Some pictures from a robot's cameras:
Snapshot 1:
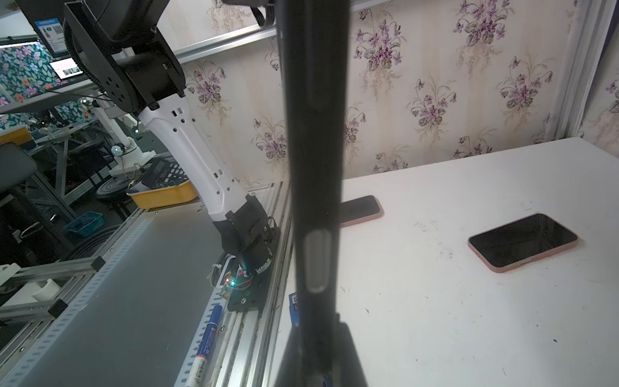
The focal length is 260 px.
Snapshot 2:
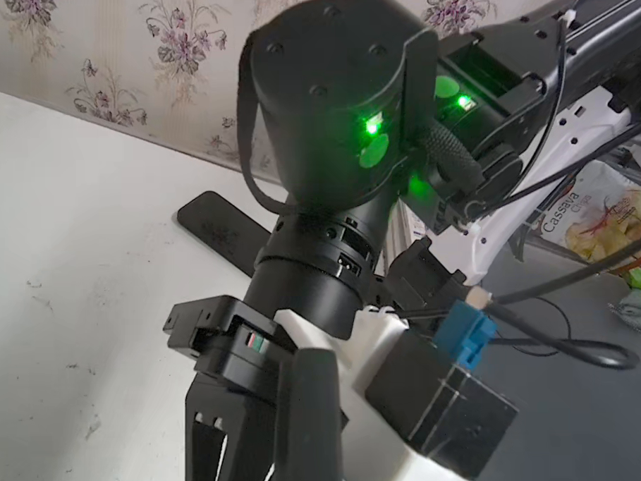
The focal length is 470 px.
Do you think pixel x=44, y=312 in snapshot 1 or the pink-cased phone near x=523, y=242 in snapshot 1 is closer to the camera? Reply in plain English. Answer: Looking at pixel x=44, y=312 in snapshot 1 and the pink-cased phone near x=523, y=242 in snapshot 1, what sits nearer the lens is the pink-cased phone near x=523, y=242 in snapshot 1.
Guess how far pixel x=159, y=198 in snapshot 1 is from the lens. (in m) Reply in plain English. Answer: Measured from the camera, pixel x=159, y=198 in snapshot 1 is 0.849m away.
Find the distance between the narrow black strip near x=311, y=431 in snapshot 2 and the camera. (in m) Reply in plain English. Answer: The narrow black strip near x=311, y=431 in snapshot 2 appears at a camera distance of 0.080m.
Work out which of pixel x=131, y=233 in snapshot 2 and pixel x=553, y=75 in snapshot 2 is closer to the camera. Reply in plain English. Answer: Looking at pixel x=131, y=233 in snapshot 2 and pixel x=553, y=75 in snapshot 2, the camera sits closer to pixel x=553, y=75 in snapshot 2.
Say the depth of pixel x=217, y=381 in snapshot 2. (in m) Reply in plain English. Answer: The distance between the camera and pixel x=217, y=381 in snapshot 2 comes out to 0.199m.
